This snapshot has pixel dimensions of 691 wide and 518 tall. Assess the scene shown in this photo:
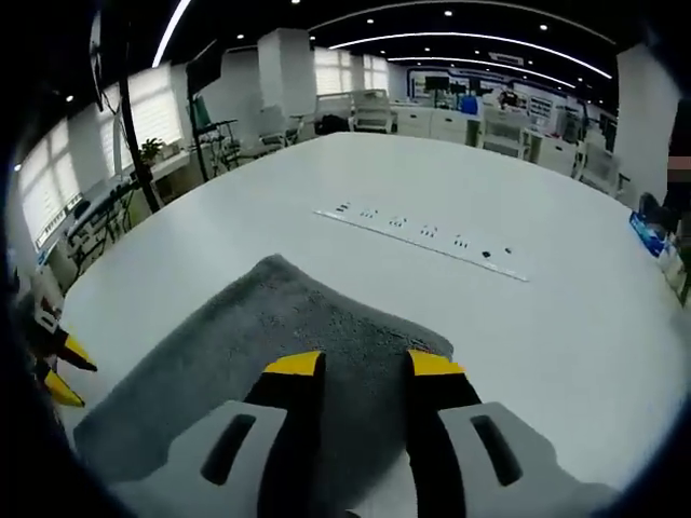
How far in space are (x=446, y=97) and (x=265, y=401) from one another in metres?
5.698

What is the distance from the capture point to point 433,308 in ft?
0.589

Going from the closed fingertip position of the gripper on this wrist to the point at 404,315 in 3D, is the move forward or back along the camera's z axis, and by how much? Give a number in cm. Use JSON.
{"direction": "forward", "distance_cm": 4.9}

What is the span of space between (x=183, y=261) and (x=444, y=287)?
0.327 m

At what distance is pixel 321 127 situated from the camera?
7.308 ft

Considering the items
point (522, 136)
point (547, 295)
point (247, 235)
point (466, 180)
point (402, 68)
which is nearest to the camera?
point (547, 295)

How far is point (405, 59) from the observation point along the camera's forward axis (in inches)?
186.46

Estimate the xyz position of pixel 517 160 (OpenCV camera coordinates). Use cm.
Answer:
(51.0, -29.3, 55.5)

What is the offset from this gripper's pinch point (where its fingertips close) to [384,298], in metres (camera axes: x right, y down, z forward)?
(0.012, -0.016, 0.065)

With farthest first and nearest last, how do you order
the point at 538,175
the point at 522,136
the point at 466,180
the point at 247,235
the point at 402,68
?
1. the point at 402,68
2. the point at 522,136
3. the point at 538,175
4. the point at 466,180
5. the point at 247,235

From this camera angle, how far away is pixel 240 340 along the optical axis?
14.7cm

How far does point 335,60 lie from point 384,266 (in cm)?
605.1

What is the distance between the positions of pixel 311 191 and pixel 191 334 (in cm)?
30.0

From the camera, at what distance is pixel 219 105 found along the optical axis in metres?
3.092

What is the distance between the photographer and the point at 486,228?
0.267m

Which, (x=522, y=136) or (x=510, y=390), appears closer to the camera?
(x=510, y=390)

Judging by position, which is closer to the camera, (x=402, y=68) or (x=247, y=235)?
(x=247, y=235)

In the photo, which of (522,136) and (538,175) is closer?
(538,175)

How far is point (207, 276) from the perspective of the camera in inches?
8.84

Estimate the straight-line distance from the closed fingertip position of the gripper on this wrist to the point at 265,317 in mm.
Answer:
91

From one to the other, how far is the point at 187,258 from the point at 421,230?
1.043 feet

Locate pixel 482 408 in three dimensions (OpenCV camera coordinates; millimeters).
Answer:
(39, 49, 51)

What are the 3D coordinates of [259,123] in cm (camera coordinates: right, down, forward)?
(-149.7, -196.5, 286.7)

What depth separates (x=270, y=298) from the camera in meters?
0.179

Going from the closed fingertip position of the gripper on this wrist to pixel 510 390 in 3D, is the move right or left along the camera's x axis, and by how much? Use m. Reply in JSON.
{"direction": "right", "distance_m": 0.096}

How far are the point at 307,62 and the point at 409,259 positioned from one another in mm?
4760

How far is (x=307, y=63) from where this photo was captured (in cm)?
315.9
